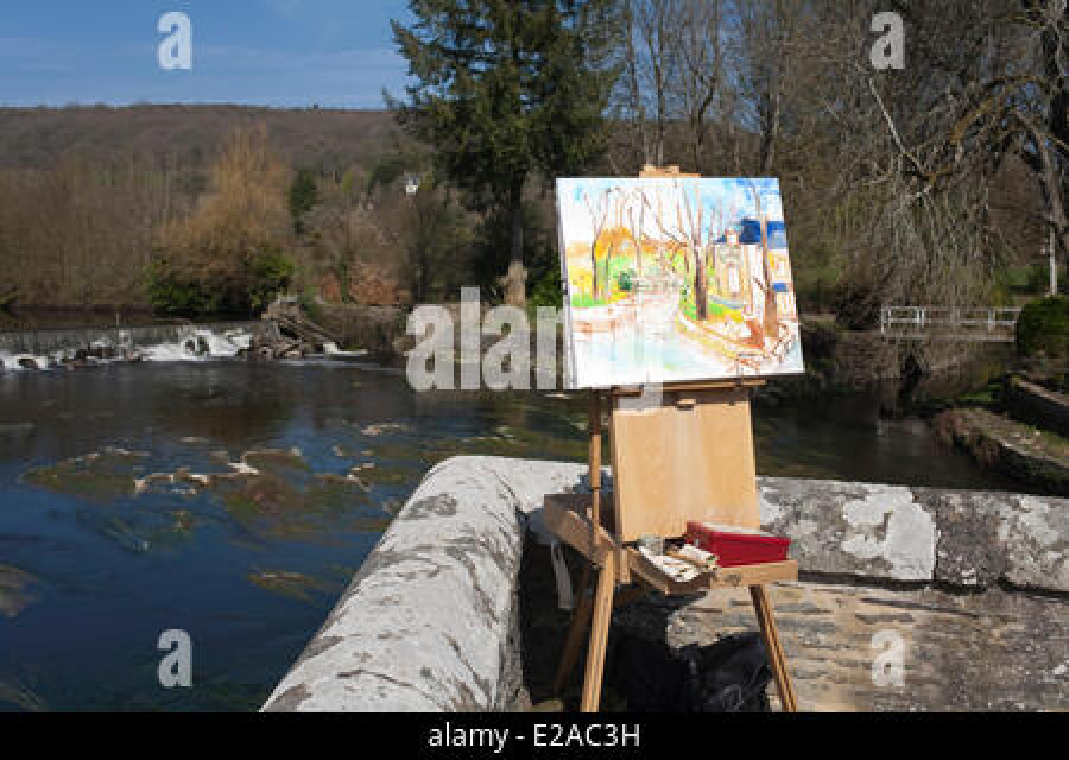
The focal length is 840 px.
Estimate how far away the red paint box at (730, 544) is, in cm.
269.1
